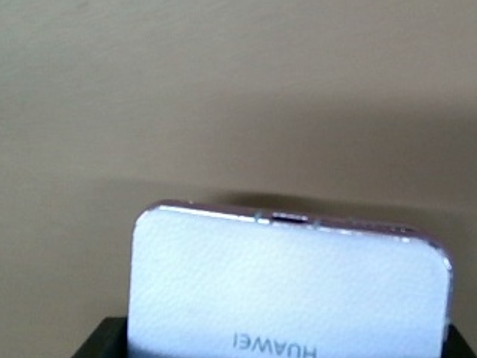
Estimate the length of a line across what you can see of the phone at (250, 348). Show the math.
Actual span ≈ 7.2 cm
Opposite edges: (129, 343), (438, 357)
Apparent span = √((438 - 129)² + (357 - 343)²) = 309 px
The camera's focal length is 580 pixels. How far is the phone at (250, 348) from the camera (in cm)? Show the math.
Depth = focal length · actual span / apparent span = 580 · 7.2 / 309 = 13.5 cm
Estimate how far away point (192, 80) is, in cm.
17.2
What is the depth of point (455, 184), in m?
0.17
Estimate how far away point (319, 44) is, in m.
0.17
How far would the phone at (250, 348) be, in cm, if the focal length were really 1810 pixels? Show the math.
Depth = focal length · actual span / apparent span = 1810 · 7.2 / 309 = 42.2 cm
